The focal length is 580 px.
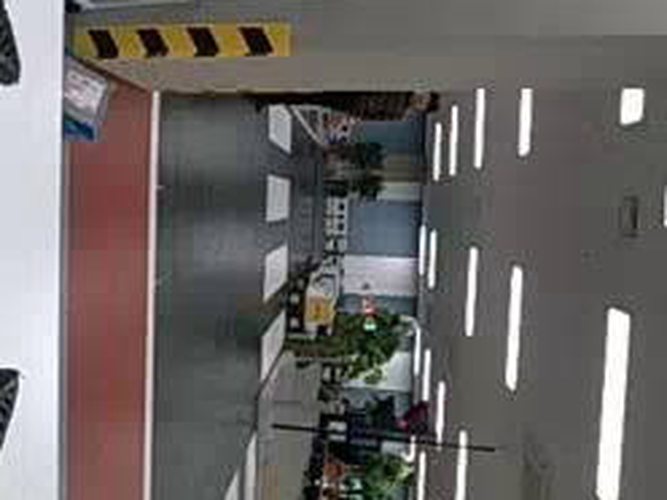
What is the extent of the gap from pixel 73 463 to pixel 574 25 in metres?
2.404

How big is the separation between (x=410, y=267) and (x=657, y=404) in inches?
418.09

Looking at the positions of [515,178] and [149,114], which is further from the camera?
[515,178]

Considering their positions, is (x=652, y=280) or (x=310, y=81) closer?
(x=310, y=81)

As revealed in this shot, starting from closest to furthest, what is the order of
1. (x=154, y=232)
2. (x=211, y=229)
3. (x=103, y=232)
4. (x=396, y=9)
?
(x=396, y=9)
(x=103, y=232)
(x=154, y=232)
(x=211, y=229)

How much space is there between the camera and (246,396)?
5920 mm

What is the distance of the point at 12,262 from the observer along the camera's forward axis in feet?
1.396

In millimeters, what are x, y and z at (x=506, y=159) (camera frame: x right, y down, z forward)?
(1990, -1063, 7132)

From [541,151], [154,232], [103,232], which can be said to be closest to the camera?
[103,232]

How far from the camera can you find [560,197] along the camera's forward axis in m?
5.198

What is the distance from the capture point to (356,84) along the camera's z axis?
2.535 meters

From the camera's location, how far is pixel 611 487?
3.970 meters

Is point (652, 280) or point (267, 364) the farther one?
point (267, 364)

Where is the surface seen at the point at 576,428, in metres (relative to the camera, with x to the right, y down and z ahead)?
(1.780, 1.327, 4.683)

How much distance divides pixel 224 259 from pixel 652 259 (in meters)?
2.911

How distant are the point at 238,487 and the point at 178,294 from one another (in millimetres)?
2871

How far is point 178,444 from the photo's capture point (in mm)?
3696

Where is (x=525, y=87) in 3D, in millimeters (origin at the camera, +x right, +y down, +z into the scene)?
(808, -698, 2598)

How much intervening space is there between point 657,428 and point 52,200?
374.3 centimetres

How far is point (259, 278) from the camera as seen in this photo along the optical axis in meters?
6.359

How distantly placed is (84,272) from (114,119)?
2.311ft

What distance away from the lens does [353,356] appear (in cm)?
906.8

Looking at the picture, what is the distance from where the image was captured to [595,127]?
177.01 inches
